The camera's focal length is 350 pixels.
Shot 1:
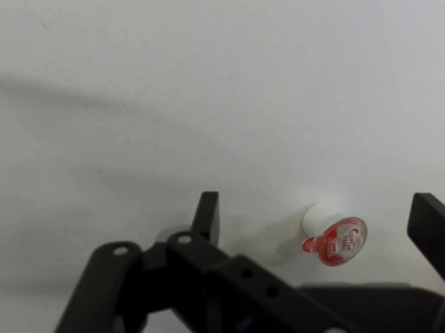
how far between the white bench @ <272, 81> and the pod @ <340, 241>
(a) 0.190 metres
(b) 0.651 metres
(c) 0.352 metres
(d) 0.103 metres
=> (d)
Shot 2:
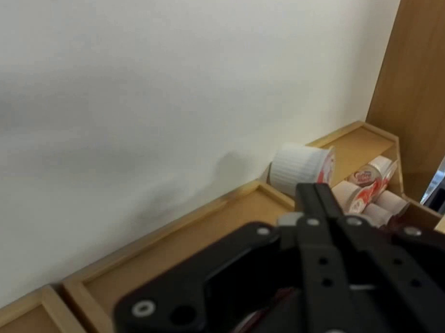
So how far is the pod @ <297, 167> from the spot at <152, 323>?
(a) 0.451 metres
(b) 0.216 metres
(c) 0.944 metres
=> (b)
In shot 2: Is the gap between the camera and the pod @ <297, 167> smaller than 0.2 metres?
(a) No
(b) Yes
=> (a)
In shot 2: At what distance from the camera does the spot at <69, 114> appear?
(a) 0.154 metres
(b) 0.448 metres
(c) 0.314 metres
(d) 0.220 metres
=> (a)
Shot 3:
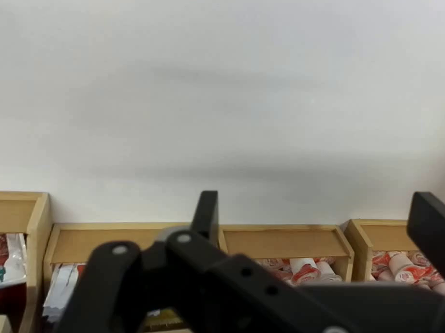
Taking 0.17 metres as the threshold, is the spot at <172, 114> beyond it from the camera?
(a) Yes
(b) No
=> (a)
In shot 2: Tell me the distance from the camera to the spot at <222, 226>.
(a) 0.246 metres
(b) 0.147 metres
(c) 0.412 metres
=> (a)
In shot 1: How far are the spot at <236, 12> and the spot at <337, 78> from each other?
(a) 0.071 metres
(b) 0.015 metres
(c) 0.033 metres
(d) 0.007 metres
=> (a)
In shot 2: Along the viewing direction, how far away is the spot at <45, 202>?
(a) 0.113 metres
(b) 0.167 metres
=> (b)
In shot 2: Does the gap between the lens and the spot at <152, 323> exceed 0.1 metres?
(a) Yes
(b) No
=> (b)
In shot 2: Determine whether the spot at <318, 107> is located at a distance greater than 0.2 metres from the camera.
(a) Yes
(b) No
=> (a)
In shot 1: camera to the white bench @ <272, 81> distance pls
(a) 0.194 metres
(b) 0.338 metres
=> (a)
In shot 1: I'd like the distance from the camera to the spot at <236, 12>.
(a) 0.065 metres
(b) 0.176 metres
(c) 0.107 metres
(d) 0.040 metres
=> (b)
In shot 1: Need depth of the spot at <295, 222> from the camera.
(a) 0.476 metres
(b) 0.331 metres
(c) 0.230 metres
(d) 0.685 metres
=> (c)
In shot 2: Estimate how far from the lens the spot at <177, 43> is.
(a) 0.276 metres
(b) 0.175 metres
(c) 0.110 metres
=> (b)
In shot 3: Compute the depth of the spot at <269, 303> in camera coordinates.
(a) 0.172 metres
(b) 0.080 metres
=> (b)
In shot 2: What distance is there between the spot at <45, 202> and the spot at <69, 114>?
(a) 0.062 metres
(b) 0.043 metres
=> (b)
